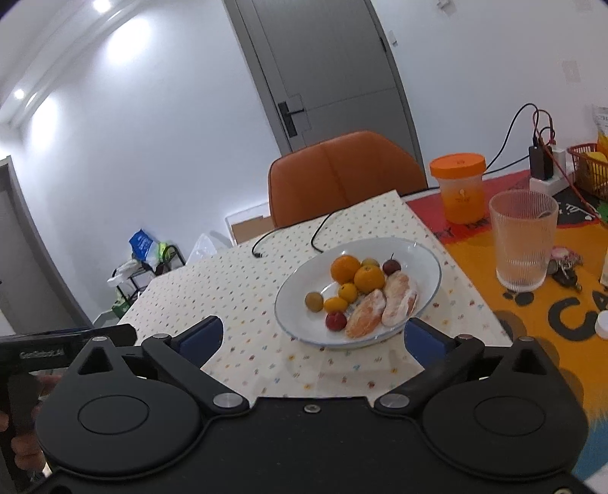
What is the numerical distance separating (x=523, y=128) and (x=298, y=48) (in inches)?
55.02

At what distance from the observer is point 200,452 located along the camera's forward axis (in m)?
0.039

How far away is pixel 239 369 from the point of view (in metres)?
0.317

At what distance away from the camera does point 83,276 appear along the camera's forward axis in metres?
2.122

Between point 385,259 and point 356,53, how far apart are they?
1.657 m

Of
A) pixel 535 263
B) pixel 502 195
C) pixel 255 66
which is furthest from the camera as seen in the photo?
pixel 255 66

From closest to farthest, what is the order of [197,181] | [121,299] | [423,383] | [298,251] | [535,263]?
1. [423,383]
2. [535,263]
3. [298,251]
4. [197,181]
5. [121,299]

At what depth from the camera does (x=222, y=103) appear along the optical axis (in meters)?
1.588

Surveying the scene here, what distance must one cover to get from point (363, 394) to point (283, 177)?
63.1cm

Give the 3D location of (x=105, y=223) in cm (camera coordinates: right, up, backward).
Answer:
(-173.0, 23.0, -190.7)

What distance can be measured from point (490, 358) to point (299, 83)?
1.831 metres

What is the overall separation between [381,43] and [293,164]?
4.427ft

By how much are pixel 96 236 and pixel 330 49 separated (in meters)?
2.355

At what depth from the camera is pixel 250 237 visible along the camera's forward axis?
1.915 meters

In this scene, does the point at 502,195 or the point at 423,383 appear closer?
the point at 423,383

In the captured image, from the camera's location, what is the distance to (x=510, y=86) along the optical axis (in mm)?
625

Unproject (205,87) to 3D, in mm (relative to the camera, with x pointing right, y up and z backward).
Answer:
(-699, 1064, -1535)

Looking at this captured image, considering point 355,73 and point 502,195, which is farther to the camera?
point 355,73

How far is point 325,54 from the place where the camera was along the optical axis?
146.5 cm

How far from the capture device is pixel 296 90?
5.142 feet

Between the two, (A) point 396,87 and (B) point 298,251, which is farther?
(A) point 396,87

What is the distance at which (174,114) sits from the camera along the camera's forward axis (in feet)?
5.233

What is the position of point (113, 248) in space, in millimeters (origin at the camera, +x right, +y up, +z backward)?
(-1709, 21, -2008)
